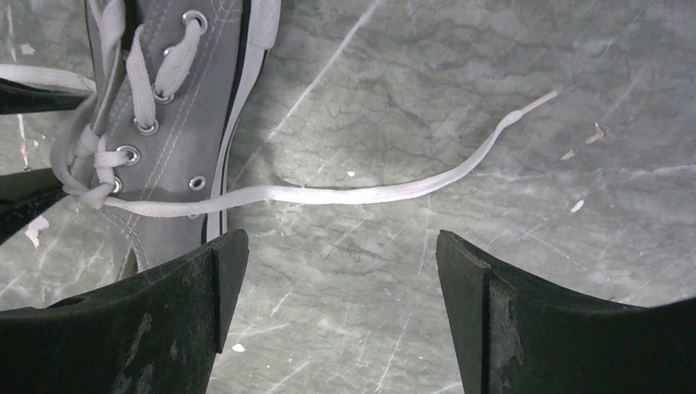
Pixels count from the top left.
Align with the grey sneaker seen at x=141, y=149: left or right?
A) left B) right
A
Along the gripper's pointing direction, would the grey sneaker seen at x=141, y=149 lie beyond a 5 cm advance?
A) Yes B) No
B
